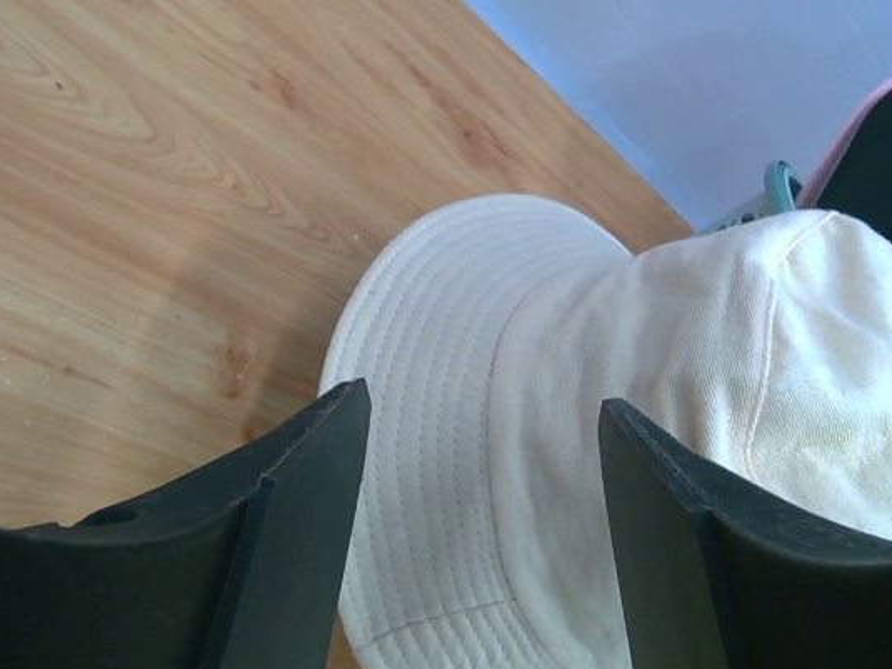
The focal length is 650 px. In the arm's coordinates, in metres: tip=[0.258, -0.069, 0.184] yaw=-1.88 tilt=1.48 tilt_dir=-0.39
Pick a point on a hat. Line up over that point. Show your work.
Hat: pixel (782, 341)
Going straight down, the gripper lands at: (181, 544)
Offset right in the picture ≈ 0.062 m
Offset up in the picture ≈ 0.024 m
Picture right, in the arm's axes = (cos(yaw), sin(yaw)) = (cos(-1.88), sin(-1.88)) = (-0.304, -0.953)
Picture up, in the arm's axes = (-sin(yaw), cos(yaw)) = (0.953, -0.304)
Move = offset right × picture right + offset up × picture up = 0.062 × (-0.304, -0.953) + 0.024 × (0.953, -0.304) = (0.004, -0.066) m
Goal = tip + move = (0.258, -0.069) + (0.004, -0.066) = (0.262, -0.135) m
Length of the move = √(0.004² + (-0.066)²) = 0.066 m
Lined up before the move (within 0.02 m)? 0.066 ≥ 0.02, so no
